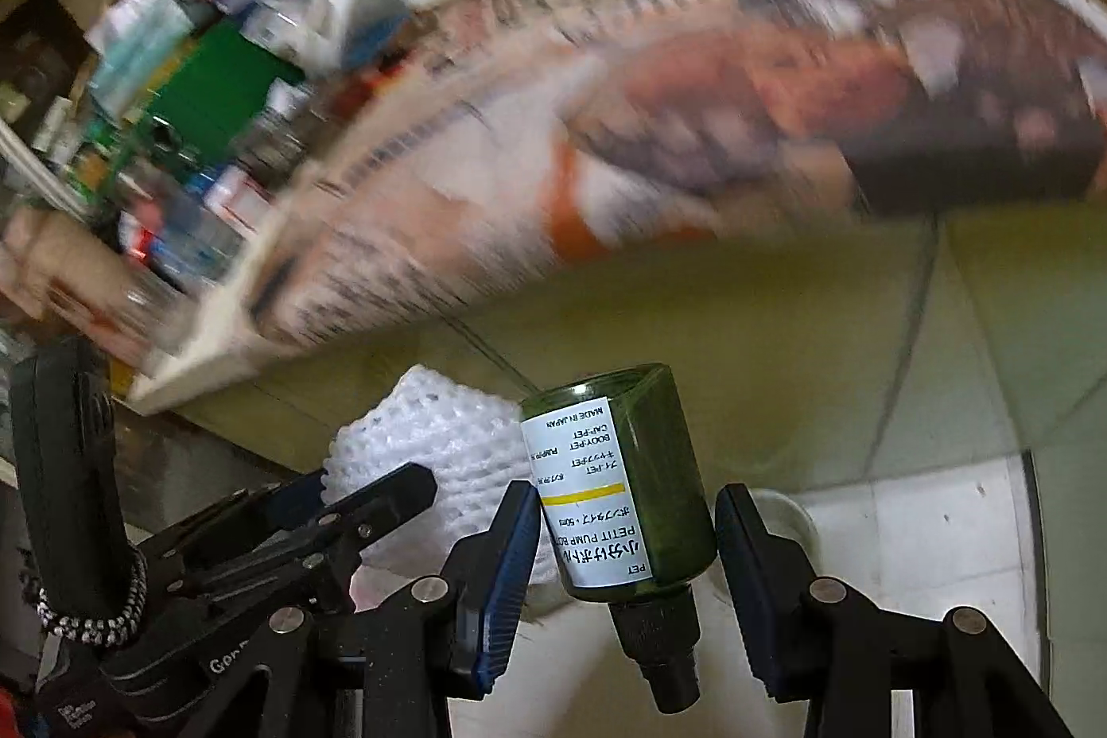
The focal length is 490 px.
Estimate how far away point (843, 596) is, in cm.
7.1
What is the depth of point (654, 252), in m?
0.24
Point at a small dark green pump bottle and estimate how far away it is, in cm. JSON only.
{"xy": [607, 440], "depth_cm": 10.1}
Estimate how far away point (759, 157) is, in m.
0.19
